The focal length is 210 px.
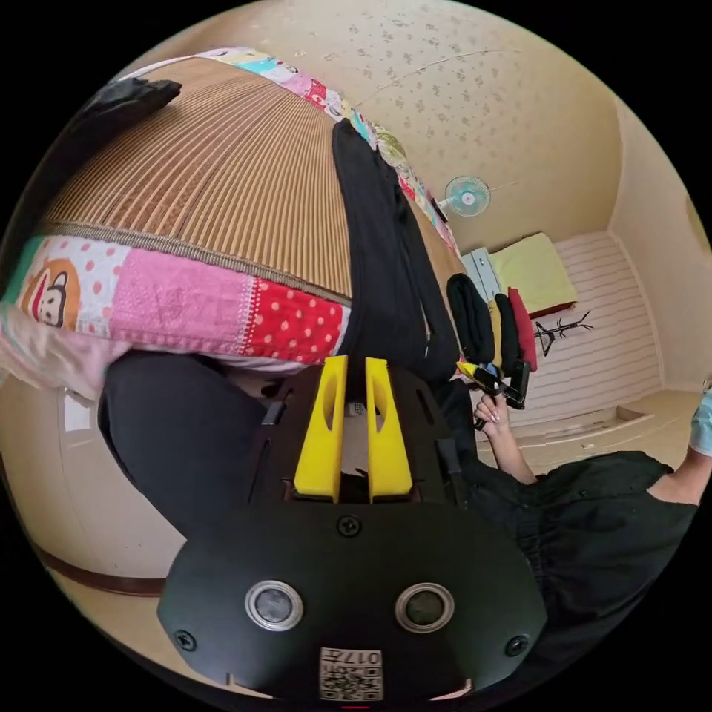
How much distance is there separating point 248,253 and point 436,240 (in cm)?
110.8

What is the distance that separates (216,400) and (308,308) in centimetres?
15.9

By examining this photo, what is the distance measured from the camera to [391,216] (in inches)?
19.96

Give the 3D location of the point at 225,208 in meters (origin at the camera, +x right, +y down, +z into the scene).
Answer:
(-0.170, -0.196, 0.186)

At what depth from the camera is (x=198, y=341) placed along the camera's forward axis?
17.6 centimetres

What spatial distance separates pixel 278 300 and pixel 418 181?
5.819 ft

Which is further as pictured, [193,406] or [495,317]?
[495,317]

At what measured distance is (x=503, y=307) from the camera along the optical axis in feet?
2.954

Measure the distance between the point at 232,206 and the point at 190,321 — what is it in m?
0.166

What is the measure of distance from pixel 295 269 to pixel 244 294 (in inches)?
3.27

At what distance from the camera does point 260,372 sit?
0.281 m

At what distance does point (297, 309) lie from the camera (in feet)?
0.835

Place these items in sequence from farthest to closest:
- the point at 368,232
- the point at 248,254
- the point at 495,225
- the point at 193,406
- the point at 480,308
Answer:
the point at 495,225
the point at 480,308
the point at 368,232
the point at 248,254
the point at 193,406

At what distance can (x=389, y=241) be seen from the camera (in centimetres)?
45.6

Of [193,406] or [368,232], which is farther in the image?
[368,232]

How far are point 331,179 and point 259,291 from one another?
1.229 ft

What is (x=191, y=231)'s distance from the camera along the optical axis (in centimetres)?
15.4

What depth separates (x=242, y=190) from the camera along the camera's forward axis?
0.208 m

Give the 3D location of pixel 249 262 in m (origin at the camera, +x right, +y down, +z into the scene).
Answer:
(-0.129, -0.119, 0.208)

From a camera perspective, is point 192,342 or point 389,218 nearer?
point 192,342

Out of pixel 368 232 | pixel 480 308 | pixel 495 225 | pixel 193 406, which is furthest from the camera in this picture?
pixel 495 225

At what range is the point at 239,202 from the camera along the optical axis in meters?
0.202

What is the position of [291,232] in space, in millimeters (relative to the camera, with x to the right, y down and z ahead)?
(-99, -192, 261)
